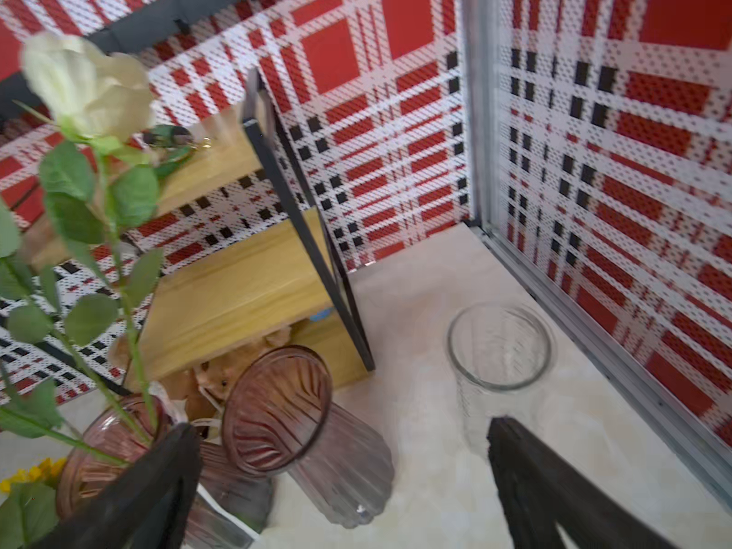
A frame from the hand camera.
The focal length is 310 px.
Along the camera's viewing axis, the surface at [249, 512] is 34.9 centimeters out.
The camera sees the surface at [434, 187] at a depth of 60.3 centimeters.
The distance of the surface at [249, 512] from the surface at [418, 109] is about 57.5 centimeters.
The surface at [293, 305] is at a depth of 36.4 centimeters.
